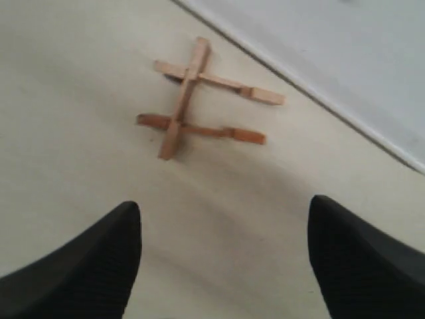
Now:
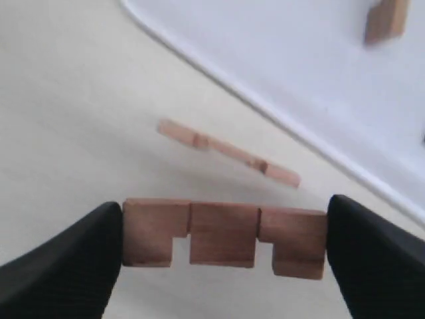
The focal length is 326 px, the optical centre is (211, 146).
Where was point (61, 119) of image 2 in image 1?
[81, 50]
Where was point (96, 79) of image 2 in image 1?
[112, 16]
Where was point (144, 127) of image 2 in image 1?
[151, 61]
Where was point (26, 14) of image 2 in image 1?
out of view
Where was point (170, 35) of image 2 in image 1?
out of view
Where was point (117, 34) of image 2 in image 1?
out of view
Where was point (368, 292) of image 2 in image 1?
on the gripper
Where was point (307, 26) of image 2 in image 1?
out of view
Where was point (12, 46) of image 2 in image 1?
out of view
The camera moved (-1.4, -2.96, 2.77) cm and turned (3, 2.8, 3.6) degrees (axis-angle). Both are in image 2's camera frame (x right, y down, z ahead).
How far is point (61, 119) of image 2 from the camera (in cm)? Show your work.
Match in image 1: (81, 50)
Lens distortion: small
Without the rotation = (81, 50) rotated by (-3, -2.8, -3.6) degrees = (59, 75)
Shift in y = 75 - 119 = -44 px
Pixels from centre = 75 - 146 = -71 px
Depth = (focal length * move down - pixels from centre * move ahead) / shift = (326 * (-2.96) - (-71) * 2.77) / (-44) = (-964.96 - (-196.67)) / (-44) = -768.29 / (-44) = 17.5 cm
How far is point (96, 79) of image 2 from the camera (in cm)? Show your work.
Match in image 1: (112, 16)
Lens distortion: small
Without the rotation = (112, 16) rotated by (-3, -2.8, -3.6) degrees = (89, 40)
Shift in y = 40 - 79 = -39 px
Pixels from centre = 40 - 146 = -106 px
Depth = (focal length * move down - pixels from centre * move ahead) / shift = (326 * (-2.96) - (-106) * 2.77) / (-39) = (-964.96 - (-293.62)) / (-39) = -671.34 / (-39) = 17.2 cm
